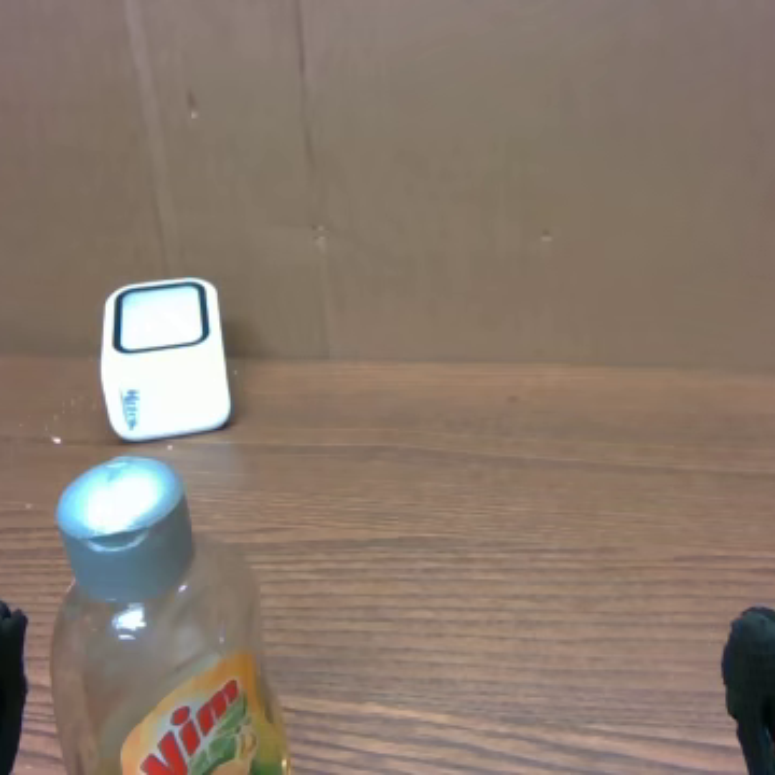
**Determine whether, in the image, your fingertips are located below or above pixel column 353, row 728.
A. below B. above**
B

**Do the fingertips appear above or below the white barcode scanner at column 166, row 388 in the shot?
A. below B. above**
A

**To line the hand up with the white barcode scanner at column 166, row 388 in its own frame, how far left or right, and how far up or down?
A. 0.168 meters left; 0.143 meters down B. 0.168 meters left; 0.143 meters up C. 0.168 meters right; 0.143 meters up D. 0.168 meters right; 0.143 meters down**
A

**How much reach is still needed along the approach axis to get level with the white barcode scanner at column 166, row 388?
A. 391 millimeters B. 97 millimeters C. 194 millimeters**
A

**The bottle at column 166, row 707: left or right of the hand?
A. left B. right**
A

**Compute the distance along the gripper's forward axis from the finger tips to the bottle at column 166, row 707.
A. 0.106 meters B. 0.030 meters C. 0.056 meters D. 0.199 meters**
C

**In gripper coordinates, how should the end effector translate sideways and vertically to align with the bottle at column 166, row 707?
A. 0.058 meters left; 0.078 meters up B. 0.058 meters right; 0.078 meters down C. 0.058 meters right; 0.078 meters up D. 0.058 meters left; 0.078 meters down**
D

